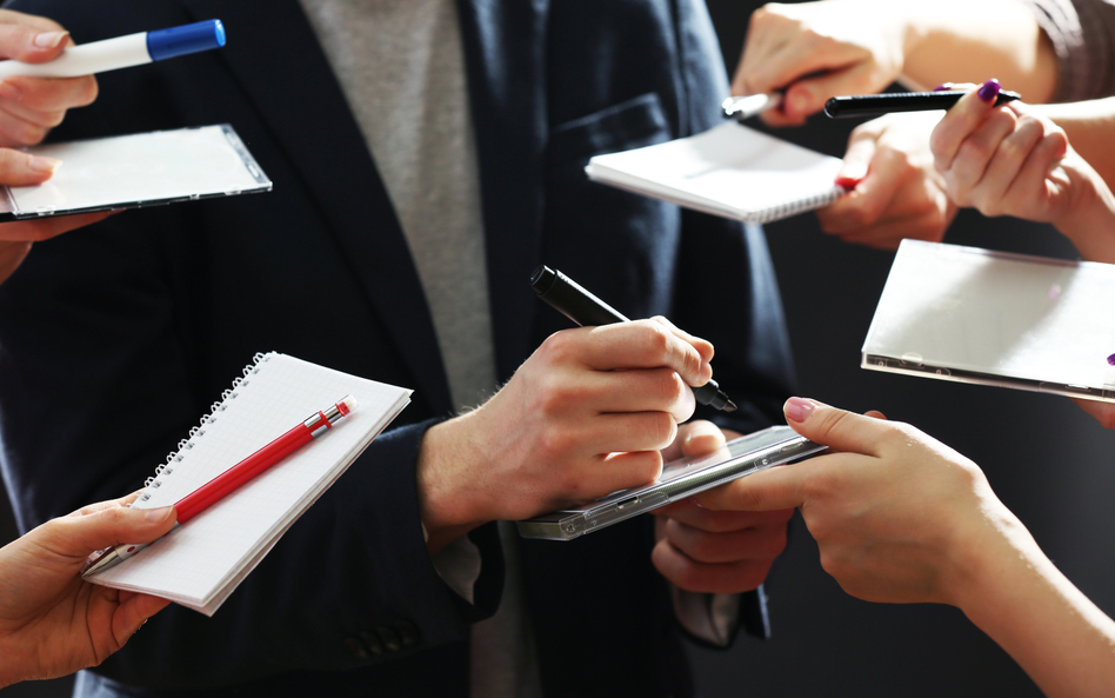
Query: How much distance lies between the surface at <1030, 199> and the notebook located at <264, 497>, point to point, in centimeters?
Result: They're about 42.6cm apart.
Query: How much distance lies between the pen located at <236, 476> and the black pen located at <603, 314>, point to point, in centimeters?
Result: They're about 18.2cm apart.
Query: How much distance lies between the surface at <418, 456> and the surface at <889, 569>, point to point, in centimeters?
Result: They're about 23.9cm apart.
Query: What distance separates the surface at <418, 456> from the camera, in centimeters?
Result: Somewhere near 52.3cm.
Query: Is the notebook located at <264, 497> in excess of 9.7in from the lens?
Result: yes
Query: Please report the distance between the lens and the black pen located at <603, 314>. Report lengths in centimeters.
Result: I'd estimate 47.7cm.
